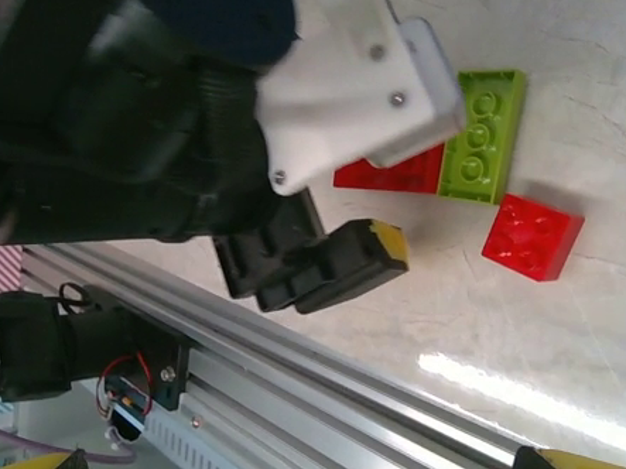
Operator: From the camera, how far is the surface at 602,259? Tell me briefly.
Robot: I'd say 248 millimetres.
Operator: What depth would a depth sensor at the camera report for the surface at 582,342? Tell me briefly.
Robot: That's 252 millimetres.
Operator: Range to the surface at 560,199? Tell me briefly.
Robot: It's about 261 millimetres away.
